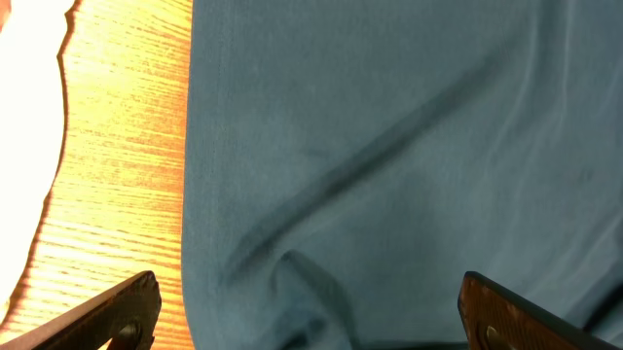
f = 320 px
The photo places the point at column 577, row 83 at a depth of 10.1 inches.
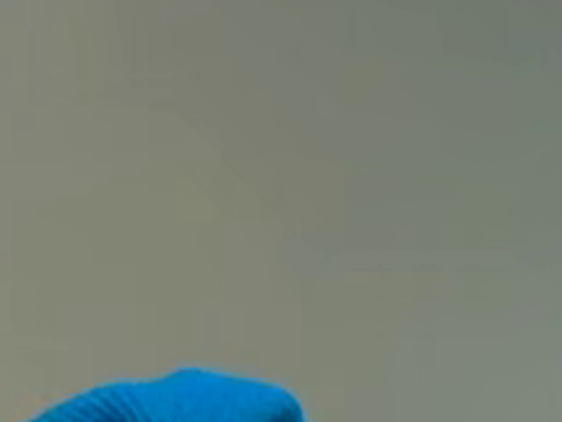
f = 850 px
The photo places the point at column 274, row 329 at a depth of 26.2 inches.
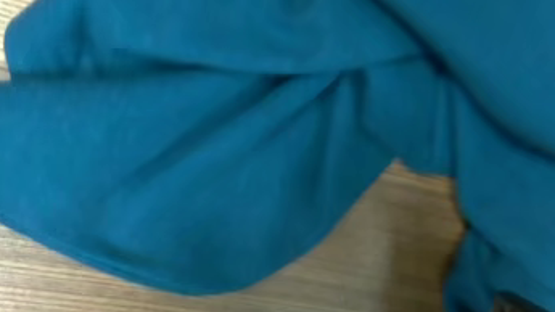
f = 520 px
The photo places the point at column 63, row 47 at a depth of 8.8 inches.
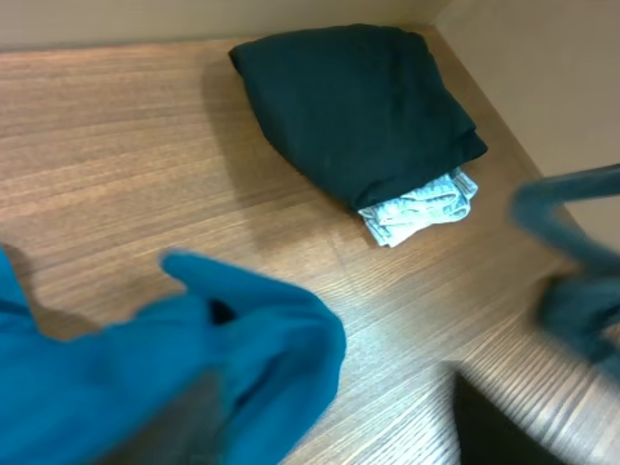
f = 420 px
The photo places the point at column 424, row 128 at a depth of 20.3 inches.
